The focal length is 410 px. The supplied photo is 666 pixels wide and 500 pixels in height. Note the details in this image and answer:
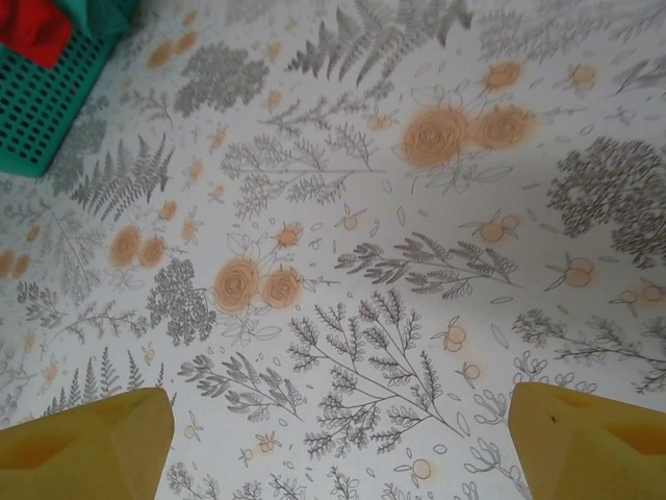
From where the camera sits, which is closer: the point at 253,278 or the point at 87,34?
the point at 253,278

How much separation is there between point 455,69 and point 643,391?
0.215 meters

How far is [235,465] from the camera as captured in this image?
0.250m

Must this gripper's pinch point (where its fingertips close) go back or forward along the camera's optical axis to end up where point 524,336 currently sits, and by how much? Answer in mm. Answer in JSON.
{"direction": "forward", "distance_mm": 108}

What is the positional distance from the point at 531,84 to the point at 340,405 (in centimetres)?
22.2

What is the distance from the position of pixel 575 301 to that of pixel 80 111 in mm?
576

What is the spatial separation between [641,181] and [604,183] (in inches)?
0.62

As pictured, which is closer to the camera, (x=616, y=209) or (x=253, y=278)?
(x=616, y=209)

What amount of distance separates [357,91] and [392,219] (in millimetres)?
114

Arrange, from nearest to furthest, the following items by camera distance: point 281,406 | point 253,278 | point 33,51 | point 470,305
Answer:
point 470,305 → point 281,406 → point 253,278 → point 33,51

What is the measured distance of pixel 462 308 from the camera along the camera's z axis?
8.64 inches

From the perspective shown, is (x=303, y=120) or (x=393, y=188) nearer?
(x=393, y=188)

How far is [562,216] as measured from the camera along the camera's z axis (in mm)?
212

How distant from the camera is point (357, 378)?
23.3cm

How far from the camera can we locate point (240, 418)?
259 mm

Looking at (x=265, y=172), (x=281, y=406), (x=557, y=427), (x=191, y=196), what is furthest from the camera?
(x=191, y=196)

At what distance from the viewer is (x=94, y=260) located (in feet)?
1.279

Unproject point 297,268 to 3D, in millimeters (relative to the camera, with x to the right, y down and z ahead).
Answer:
(-27, 13, 278)

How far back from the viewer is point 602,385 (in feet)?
0.592

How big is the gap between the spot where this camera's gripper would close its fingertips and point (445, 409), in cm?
13.4

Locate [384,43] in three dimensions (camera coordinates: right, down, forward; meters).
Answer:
(0.037, -0.158, 0.310)

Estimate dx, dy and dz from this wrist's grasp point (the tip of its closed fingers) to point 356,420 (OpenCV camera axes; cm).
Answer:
(1.0, 5.9, 13.2)

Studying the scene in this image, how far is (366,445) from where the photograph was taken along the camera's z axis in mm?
218

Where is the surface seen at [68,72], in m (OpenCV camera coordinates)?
(-0.320, -0.211, 0.479)

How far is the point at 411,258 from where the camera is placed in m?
0.242

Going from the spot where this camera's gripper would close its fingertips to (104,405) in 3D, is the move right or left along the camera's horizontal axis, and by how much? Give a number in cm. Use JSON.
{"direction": "left", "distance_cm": 4.8}

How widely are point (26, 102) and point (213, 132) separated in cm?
25.5
